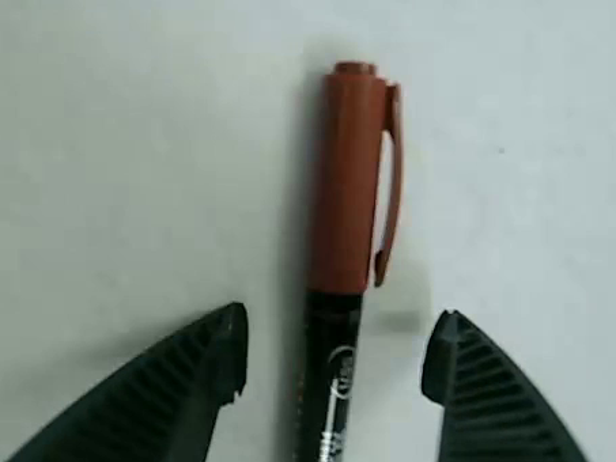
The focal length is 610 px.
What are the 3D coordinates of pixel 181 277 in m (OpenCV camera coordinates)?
(-0.030, 0.011, 0.143)

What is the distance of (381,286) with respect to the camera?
158mm

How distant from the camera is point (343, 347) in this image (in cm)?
15.0

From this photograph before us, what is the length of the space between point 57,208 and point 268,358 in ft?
0.204

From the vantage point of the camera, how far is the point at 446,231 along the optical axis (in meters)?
0.160

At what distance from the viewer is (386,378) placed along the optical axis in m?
0.163

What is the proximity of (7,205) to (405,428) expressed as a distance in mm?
114

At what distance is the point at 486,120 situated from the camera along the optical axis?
0.157 m

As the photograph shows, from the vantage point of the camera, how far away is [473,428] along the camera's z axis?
97mm

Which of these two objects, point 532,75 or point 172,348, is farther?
point 532,75

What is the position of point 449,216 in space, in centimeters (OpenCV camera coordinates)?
(3.6, -0.4, 16.0)

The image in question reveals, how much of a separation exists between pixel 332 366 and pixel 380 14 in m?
0.084

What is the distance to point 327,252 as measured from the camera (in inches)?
5.75

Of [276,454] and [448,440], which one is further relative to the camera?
[276,454]

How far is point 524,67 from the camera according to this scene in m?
0.155

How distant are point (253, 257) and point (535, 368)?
0.086m

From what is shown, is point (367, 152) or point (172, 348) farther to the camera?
point (367, 152)

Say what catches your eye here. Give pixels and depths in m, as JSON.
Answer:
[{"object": "brown-capped marker", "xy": [356, 173], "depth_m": 0.143}]
